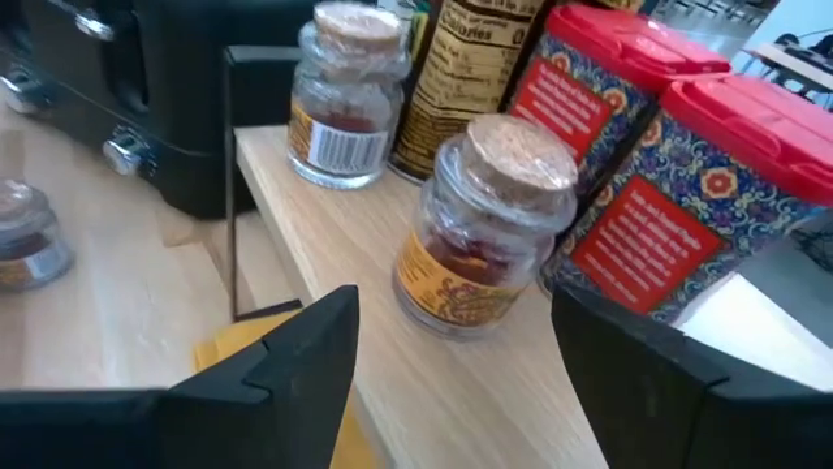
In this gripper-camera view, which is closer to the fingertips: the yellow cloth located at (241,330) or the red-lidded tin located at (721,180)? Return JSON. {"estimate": "red-lidded tin"}
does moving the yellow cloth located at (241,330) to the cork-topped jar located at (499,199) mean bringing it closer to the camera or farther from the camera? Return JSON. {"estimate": "closer"}
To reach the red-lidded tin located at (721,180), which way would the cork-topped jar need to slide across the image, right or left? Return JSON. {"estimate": "right"}
